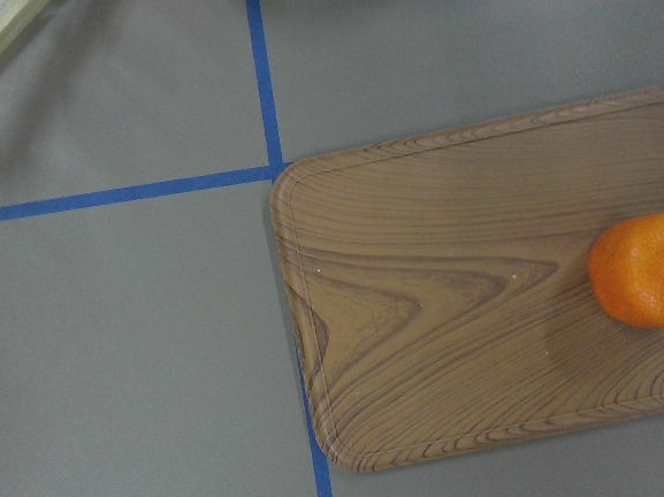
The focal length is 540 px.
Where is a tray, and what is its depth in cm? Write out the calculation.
Position in the image: (455, 334)
Endpoints: (462, 129), (524, 438)
Size in pixels = sqrt((524 - 462)**2 + (438 - 129)**2) = 315 px
Actual size ~ 21.3 cm
Depth = focal length * actual size / size in pixels = 540 * 21.3 / 315 = 36.5 cm
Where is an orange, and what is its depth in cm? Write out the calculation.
Position in the image: (626, 255)
Endpoints: (626, 221), (626, 322)
Size in pixels = 322 - 221 = 101 px
Actual size ~ 6.3 cm
Depth = focal length * actual size / size in pixels = 540 * 6.3 / 101 = 33.7 cm
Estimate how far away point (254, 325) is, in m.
0.376
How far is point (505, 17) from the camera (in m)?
0.381
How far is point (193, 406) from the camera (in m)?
0.375
